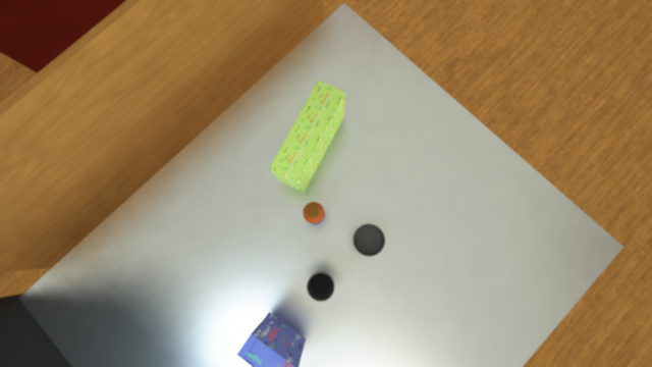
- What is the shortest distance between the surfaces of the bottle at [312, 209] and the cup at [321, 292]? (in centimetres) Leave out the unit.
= 11.8
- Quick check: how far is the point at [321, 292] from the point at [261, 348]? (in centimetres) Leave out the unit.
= 23.4
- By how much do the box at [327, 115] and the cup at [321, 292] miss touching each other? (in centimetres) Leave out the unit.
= 20.9
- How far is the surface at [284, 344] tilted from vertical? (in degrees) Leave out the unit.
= 0
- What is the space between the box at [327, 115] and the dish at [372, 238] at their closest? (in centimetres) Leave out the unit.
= 17.5
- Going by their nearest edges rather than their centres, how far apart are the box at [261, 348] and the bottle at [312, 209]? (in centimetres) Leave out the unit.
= 25.2
